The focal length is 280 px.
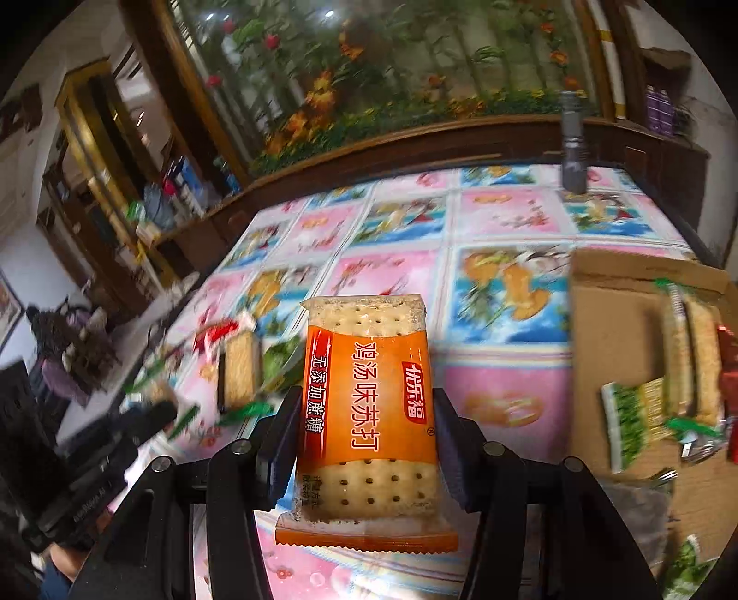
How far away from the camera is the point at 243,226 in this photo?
54.78 inches

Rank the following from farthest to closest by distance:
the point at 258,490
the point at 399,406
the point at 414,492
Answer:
the point at 399,406
the point at 414,492
the point at 258,490

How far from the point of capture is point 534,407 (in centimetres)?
15.2

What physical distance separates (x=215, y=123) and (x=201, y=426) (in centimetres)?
147.1

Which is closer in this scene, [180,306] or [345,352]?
[345,352]

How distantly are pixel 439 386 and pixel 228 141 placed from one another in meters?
1.528

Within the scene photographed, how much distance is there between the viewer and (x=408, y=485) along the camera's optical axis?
3.45 inches

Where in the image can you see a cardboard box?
(613,332)

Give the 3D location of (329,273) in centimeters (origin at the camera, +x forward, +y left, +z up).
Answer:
(34.1, 4.2, 5.6)

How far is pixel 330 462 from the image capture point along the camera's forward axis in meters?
0.093

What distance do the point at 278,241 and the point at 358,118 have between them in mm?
933

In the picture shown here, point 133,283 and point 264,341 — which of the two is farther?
point 133,283

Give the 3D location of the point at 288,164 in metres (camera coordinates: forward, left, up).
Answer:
(1.191, 0.366, 0.744)

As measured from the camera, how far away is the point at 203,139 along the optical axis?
116.8 centimetres

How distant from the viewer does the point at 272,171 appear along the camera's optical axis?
1.235 m

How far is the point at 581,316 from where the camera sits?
0.176 meters

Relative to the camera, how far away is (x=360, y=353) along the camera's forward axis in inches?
4.76

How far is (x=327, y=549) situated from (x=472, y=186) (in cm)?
46.9
